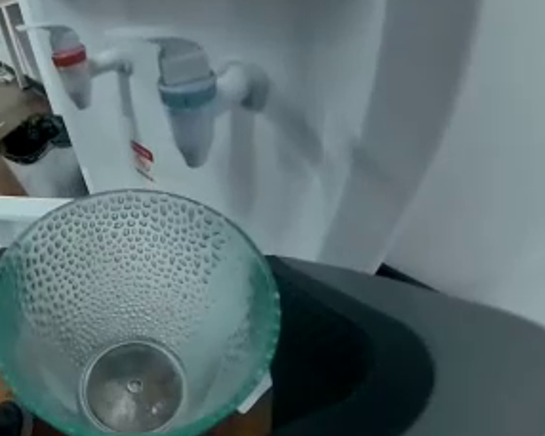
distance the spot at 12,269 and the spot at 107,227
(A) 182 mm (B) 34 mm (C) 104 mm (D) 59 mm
(B)

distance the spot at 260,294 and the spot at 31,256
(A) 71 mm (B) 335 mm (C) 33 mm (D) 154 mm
(A)

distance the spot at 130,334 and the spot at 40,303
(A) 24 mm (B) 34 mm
(B)

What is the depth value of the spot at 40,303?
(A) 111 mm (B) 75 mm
(B)

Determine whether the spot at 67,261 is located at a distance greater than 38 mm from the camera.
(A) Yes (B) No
(A)

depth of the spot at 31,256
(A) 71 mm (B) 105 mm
(A)

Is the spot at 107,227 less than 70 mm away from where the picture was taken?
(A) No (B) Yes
(A)

